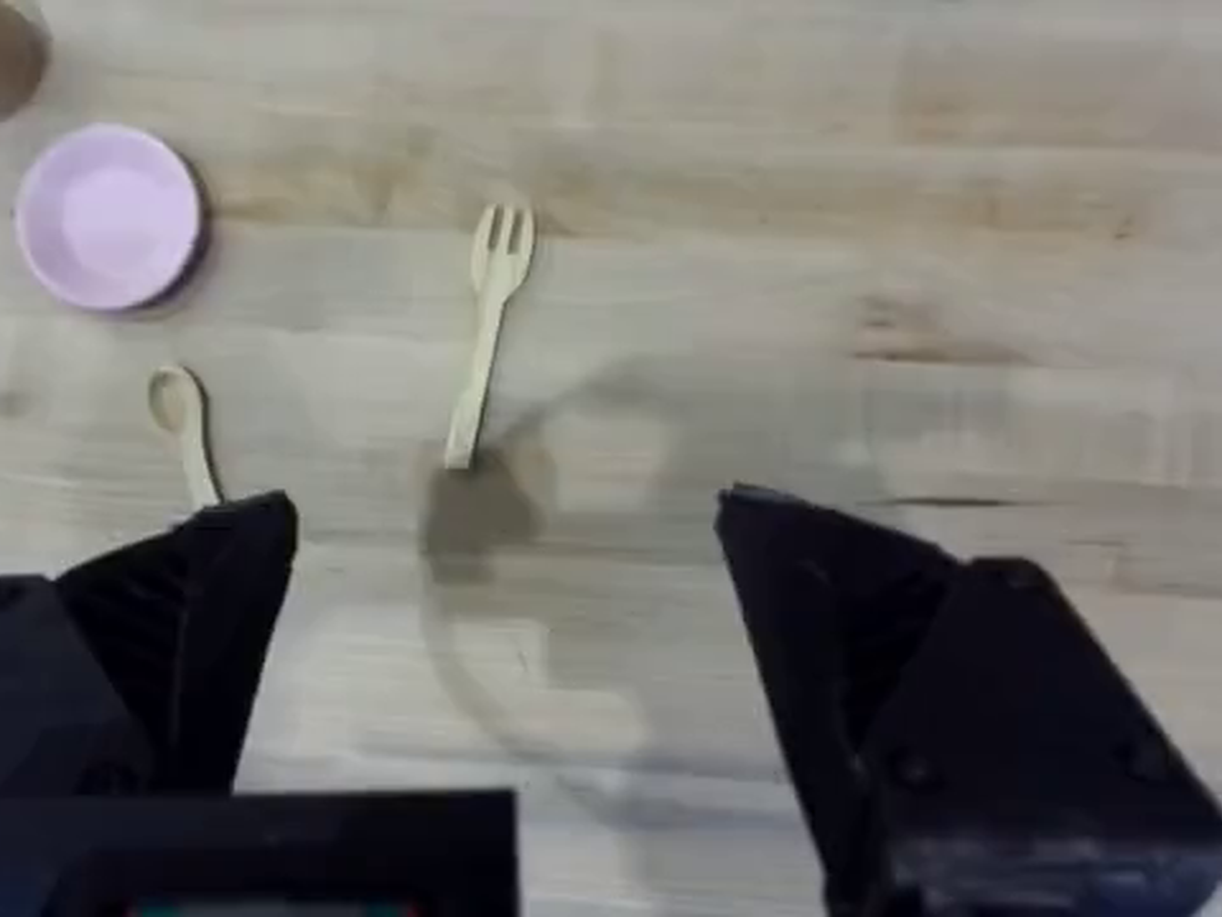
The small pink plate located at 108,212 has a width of 3 inches.
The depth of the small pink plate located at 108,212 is 16 inches.
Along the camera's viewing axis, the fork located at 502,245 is 16 inches out.
